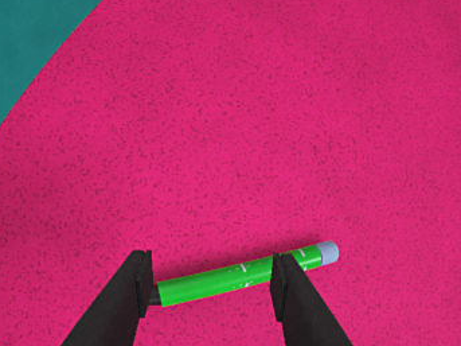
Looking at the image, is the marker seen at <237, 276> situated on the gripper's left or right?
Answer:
Right.
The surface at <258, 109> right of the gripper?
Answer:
Yes.
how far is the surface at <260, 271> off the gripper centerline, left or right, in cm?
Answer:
2.4 centimeters right.
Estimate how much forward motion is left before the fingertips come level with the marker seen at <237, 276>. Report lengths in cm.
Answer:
Roughly 4.5 centimeters.
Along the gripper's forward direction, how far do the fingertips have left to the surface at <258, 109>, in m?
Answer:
Roughly 0.111 meters.
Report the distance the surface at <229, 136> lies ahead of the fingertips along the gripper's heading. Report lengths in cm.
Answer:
Roughly 9.7 centimeters.
